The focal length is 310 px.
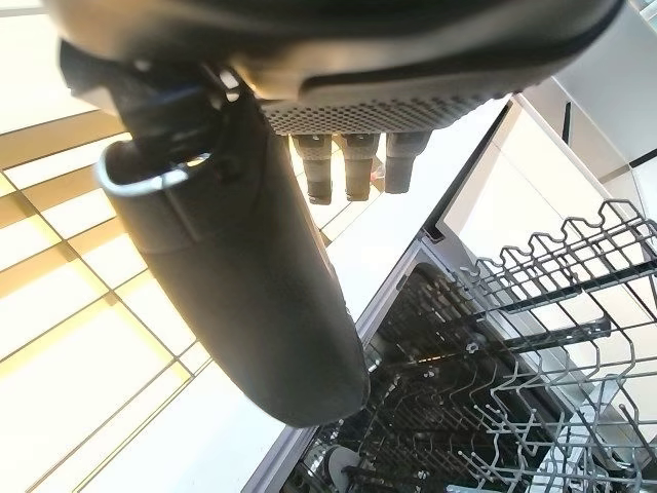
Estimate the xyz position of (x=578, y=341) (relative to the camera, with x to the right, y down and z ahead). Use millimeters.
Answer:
(344, 117, 426)

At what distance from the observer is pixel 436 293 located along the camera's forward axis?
53.5 centimetres

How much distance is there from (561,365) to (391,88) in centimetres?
56.7

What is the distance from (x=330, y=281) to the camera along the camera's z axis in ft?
0.241

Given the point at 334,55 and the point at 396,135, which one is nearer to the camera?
the point at 334,55

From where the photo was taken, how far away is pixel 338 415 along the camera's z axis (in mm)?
89

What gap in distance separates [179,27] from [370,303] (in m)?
0.331

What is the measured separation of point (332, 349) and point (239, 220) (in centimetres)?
4.0

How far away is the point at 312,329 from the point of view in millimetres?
72

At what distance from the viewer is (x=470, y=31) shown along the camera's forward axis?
4.8 centimetres

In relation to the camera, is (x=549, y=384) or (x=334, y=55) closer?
(x=334, y=55)

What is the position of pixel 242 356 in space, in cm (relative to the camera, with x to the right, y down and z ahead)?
(-1.9, 2.3, 7.1)

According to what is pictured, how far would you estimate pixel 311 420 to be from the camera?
0.285 feet

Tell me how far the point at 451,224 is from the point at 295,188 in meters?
0.499

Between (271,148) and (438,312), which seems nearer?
(271,148)

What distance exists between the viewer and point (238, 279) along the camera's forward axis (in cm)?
6.1

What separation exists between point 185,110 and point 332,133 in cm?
4.8

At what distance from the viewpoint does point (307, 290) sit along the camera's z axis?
6.8 cm

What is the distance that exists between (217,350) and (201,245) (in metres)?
0.026

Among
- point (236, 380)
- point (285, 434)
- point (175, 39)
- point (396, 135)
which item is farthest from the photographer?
point (285, 434)

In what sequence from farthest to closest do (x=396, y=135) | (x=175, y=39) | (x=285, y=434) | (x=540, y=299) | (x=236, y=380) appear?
(x=540, y=299) → (x=285, y=434) → (x=396, y=135) → (x=236, y=380) → (x=175, y=39)

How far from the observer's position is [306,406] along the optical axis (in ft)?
0.273

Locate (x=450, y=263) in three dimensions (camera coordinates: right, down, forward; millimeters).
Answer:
(207, 13, 523)
